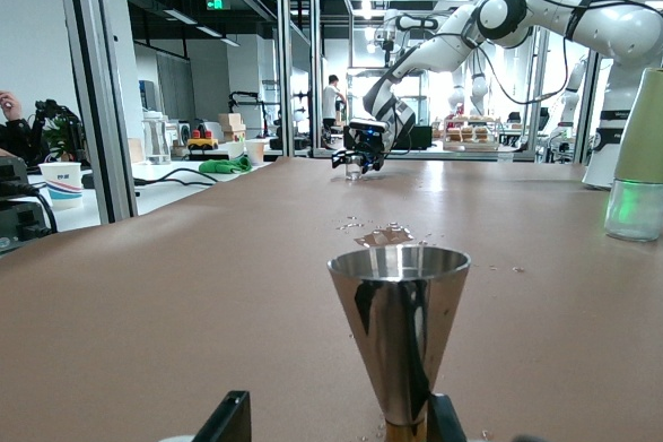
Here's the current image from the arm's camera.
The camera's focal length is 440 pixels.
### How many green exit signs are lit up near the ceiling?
There is one lit green exit sign.

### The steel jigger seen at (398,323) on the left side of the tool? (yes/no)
No.

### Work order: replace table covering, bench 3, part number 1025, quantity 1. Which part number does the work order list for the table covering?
Part number 1025

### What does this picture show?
A shiny metal jigger is held by a gripper over a brown tabletop with some spilled liquid, while a white robot arm works at the far side in a lab.

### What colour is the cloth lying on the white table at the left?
Bright green

